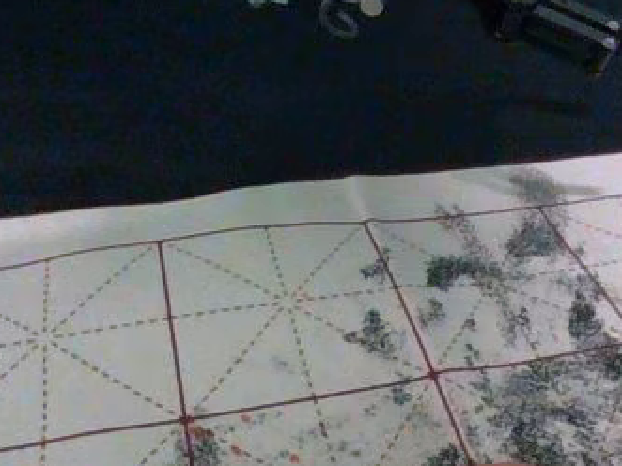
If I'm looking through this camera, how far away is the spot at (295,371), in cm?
It's 29.5 cm away.
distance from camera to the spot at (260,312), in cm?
That's 31.8 cm.
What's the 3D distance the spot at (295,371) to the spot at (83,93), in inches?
Around 9.5 in.
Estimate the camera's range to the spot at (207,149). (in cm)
About 41.1 cm from the camera.
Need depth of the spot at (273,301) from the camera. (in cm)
The camera is 32.3 cm from the spot at (273,301).
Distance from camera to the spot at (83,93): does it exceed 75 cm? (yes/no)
No.
